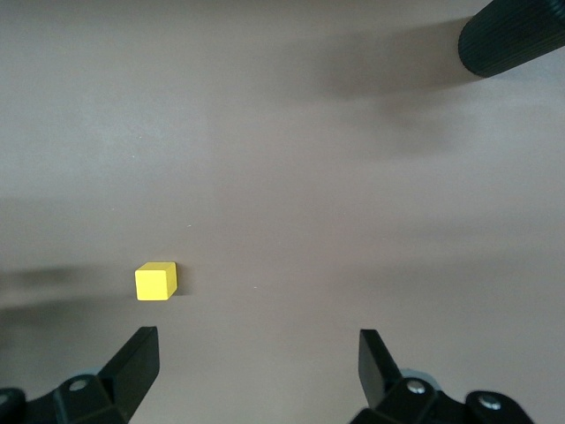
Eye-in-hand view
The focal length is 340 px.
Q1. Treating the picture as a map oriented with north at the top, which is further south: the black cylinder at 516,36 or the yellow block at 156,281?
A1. the yellow block

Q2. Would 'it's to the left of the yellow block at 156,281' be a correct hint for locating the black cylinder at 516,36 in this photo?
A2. no

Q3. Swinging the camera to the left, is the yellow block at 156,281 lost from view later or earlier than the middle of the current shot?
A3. later

